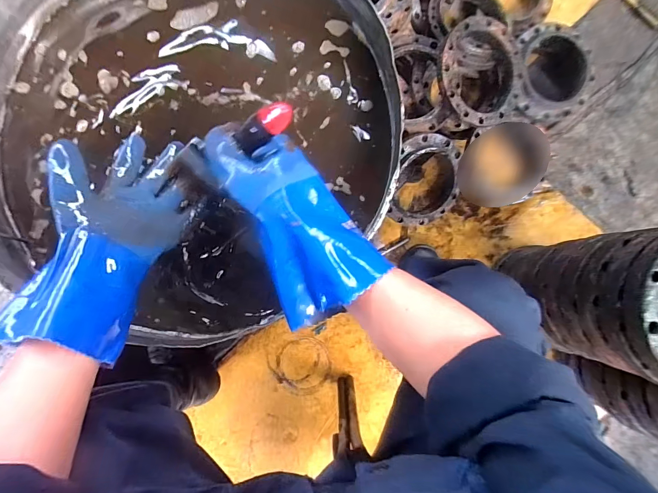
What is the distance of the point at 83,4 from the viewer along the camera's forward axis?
519mm

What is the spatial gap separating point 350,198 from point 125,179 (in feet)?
0.911

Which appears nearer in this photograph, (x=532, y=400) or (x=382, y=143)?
(x=532, y=400)

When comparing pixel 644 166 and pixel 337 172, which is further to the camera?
pixel 644 166

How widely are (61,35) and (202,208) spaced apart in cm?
36.3

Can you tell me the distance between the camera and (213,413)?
79.0cm

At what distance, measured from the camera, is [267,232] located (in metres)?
0.324

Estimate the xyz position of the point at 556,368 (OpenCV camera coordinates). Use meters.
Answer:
(0.160, 0.086, 0.249)

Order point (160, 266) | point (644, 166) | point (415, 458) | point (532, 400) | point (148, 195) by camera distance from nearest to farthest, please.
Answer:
point (532, 400), point (415, 458), point (148, 195), point (160, 266), point (644, 166)

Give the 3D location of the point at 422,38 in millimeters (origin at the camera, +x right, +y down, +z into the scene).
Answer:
(192, -426, 722)

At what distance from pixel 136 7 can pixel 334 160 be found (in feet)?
1.214

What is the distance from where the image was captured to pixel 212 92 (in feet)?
1.642

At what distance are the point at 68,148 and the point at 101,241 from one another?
10.2 centimetres

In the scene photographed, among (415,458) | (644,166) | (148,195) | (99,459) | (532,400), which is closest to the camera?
(532,400)

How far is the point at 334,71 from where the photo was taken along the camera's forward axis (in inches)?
19.53

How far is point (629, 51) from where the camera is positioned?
871 millimetres

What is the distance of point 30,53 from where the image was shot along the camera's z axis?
1.691 feet

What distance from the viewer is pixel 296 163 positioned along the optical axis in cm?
33.2

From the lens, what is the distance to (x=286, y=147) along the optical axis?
33.2cm

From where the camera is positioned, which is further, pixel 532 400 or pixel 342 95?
pixel 342 95

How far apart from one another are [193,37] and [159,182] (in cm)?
24.1

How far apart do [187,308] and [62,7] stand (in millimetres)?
480

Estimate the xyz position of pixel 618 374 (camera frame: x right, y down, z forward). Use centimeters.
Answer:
(49.3, 21.8, 60.1)
